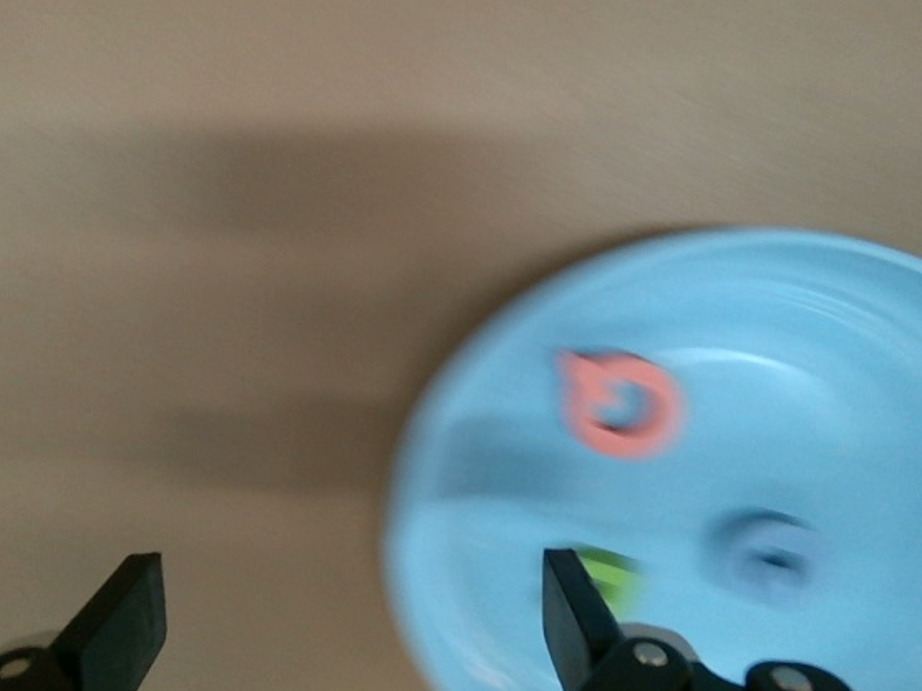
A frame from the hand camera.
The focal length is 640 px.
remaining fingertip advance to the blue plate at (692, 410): 4 centimeters
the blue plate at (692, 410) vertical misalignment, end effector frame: up by 3 centimeters
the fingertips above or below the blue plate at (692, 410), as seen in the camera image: below
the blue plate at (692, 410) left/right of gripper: right
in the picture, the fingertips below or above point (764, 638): above
